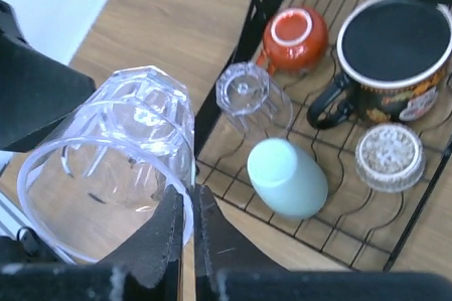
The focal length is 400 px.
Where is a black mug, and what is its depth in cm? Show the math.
Position in the image: (397, 40)
Edges: (336, 49), (437, 90)
Apparent span = sqrt((437 - 336)^2 + (90 - 49)^2) = 109 px
Physical span: about 11.2 cm
Distance = focal length * physical span / apparent span = 400 * 11.2 / 109 = 41.1 cm
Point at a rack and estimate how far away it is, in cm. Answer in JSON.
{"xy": [362, 227], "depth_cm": 47.5}
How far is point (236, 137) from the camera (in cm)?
60.2
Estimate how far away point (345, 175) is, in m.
0.503
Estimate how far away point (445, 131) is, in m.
0.465
